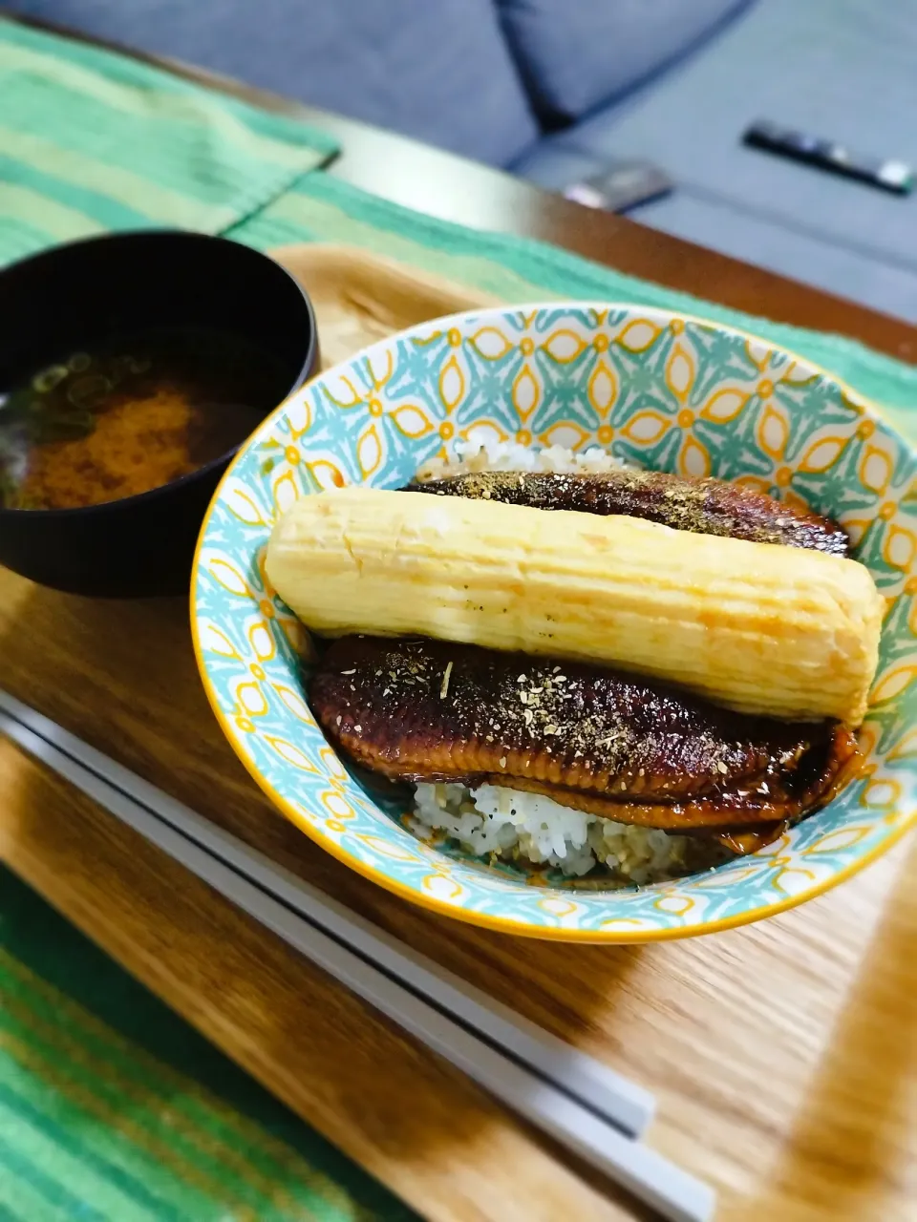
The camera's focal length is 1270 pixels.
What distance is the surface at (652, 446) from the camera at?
approximately 35.0 cm

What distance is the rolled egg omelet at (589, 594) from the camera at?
approximately 28.1 cm

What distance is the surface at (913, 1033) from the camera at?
approximately 27.8 cm

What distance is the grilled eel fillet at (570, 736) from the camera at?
approximately 27.7 cm

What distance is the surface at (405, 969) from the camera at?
approximately 28.4 cm

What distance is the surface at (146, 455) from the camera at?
approximately 36.2 cm

